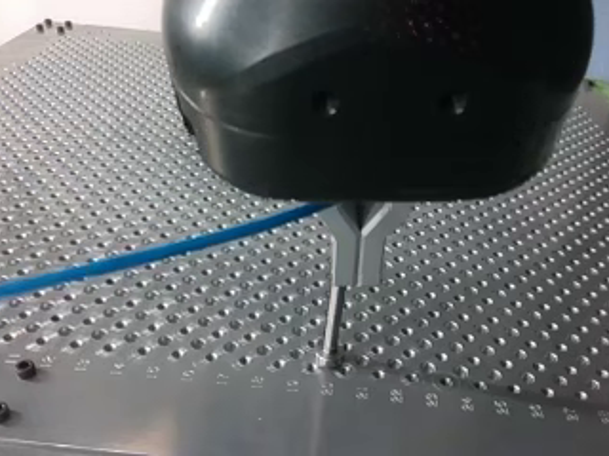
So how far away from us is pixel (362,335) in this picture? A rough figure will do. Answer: The depth is 37 centimetres.
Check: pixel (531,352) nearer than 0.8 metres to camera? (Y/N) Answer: Y
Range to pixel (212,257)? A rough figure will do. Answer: I'd estimate 43 centimetres.
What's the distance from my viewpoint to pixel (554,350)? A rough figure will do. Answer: The depth is 37 centimetres.
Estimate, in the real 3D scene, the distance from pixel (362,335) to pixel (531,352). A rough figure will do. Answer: Looks like 11 centimetres.
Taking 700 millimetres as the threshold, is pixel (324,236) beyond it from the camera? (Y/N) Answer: N
